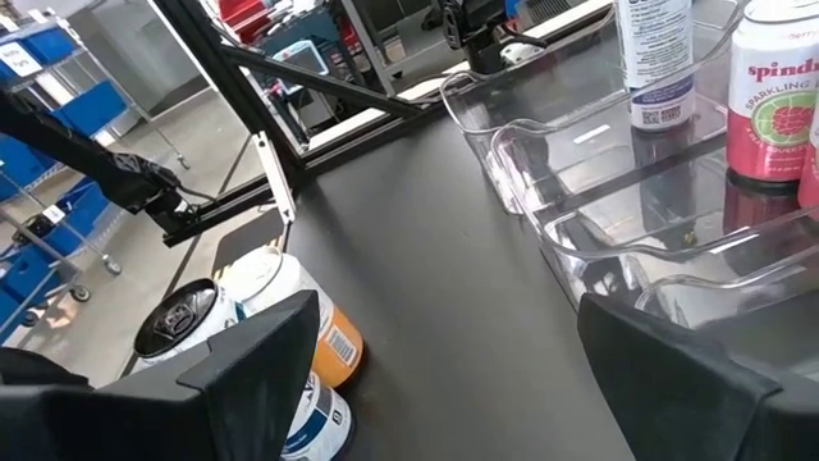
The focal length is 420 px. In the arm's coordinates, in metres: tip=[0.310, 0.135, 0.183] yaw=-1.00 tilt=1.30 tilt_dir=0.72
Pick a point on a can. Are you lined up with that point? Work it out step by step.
Can: at (774, 39)
Where the gripper would land if lowered straight down: below the picture
Error right in the picture ≈ 0.196 m
Error up in the picture ≈ 0.196 m
Picture right, in the arm's axes = (cos(yaw), sin(yaw)) = (cos(-1.00), sin(-1.00)) = (0.540, -0.841)
Picture up, in the arm's axes = (-sin(yaw), cos(yaw)) = (0.841, 0.540)
Move = error right × picture right + error up × picture up = 0.196 × (0.540, -0.841) + 0.196 × (0.841, 0.540) = (0.271, -0.059) m
New position = tip + move = (0.310, 0.135) + (0.271, -0.059) = (0.581, 0.076) m
Distance to move = √(0.271² + (-0.059)²) = 0.277 m
Lined up (within 0.02 m)? 0.277 ≥ 0.02, so no
